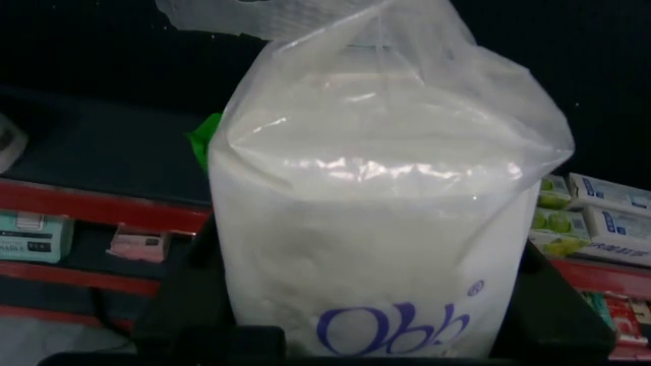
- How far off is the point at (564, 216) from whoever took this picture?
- roughly 0.399 metres
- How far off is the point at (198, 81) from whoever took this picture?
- roughly 0.436 metres
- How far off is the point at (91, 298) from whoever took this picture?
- roughly 0.955 metres
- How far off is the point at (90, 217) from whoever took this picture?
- roughly 0.404 metres
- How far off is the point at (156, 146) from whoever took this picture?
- roughly 0.433 metres
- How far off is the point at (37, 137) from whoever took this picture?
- roughly 0.417 metres
